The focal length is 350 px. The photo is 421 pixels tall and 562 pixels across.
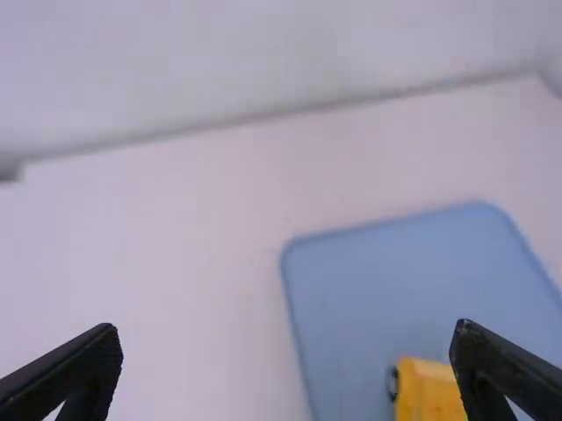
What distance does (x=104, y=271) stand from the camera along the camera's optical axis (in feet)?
1.35

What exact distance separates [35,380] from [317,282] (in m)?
0.33

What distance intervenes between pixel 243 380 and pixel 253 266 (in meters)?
0.12

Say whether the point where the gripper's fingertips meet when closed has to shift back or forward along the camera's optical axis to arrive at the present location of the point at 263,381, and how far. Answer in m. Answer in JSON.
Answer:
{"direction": "forward", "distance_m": 0.243}

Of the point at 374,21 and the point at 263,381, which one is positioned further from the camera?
the point at 374,21

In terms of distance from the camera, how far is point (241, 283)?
1.299 ft

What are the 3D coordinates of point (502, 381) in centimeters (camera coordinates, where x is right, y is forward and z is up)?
(4.7, 7.2, -3.6)

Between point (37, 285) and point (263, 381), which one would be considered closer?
point (263, 381)

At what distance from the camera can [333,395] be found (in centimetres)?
32.3

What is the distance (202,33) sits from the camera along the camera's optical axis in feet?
1.28

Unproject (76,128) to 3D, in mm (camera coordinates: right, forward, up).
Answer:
(-278, 462, 117)

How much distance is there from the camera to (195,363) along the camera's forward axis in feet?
1.15

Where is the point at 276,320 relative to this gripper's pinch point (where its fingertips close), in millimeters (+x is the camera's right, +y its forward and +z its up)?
(-7, 275, -79)

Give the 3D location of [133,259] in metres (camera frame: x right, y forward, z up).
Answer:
(-0.181, 0.420, -0.055)

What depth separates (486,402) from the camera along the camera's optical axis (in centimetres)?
8.0

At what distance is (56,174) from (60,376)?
1.756ft

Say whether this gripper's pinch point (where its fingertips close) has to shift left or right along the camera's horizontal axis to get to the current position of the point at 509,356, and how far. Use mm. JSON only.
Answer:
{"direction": "right", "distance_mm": 46}

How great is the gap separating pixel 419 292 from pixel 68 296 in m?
0.40

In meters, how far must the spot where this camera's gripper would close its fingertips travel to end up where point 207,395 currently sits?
0.29

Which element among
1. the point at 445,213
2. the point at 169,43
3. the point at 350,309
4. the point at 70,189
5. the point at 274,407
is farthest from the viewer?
the point at 70,189

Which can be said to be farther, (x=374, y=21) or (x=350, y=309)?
(x=374, y=21)

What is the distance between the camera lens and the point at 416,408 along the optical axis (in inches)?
11.24

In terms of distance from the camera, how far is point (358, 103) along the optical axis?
52.8 centimetres

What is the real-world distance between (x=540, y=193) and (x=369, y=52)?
0.947 ft

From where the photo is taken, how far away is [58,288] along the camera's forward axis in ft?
1.32

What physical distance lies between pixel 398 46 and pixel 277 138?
20.4 centimetres

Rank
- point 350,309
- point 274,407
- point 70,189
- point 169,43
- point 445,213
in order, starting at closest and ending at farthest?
point 274,407, point 350,309, point 169,43, point 445,213, point 70,189
